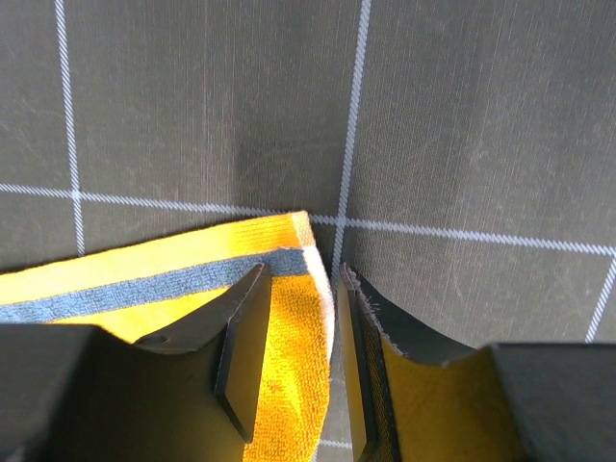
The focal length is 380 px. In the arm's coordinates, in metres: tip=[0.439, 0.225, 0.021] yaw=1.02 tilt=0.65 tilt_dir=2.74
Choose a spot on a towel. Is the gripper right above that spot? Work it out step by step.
Towel: pixel (131, 291)
Going straight down, the gripper lands at: (302, 276)
Error right in the image ~ -0.072 m
Error up in the image ~ -0.010 m
Image right, in the arm's axes = (cos(yaw), sin(yaw)) = (cos(1.02), sin(1.02)) = (0.523, 0.852)
Image up, in the arm's axes = (-sin(yaw), cos(yaw)) = (-0.852, 0.523)
Move = error right * image right + error up * image up = -0.072 * (0.523, 0.852) + (-0.010) * (-0.852, 0.523) = (-0.029, -0.067) m
New position = tip + move = (0.439, 0.225) + (-0.029, -0.067) = (0.410, 0.158) m
Length of the move = sqrt((-0.029)**2 + (-0.067)**2) = 0.073 m
Lined up (within 0.02 m)? 0.073 >= 0.02, so no
